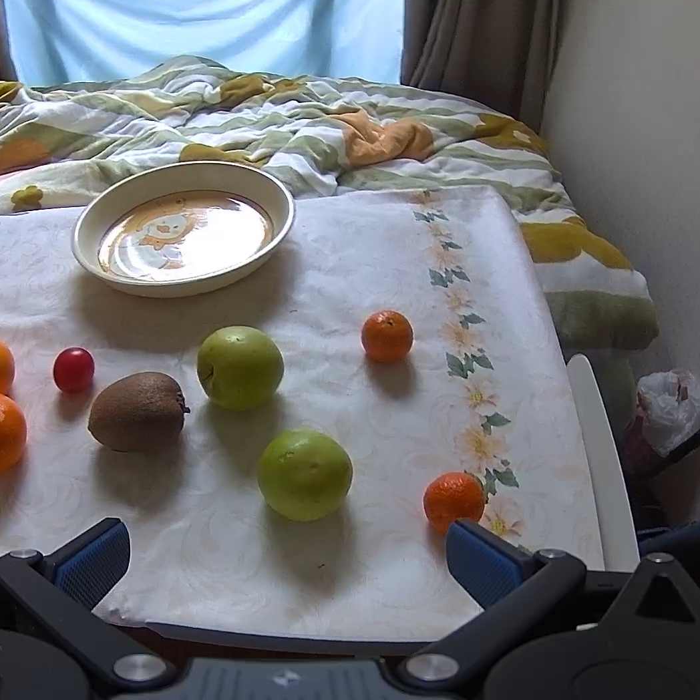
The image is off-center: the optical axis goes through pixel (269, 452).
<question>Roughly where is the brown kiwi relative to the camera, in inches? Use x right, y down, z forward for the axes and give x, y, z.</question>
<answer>(-3.4, 0.2, 11.2)</answer>
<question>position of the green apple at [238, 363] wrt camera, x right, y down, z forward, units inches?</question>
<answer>(-1.1, -1.0, 11.7)</answer>
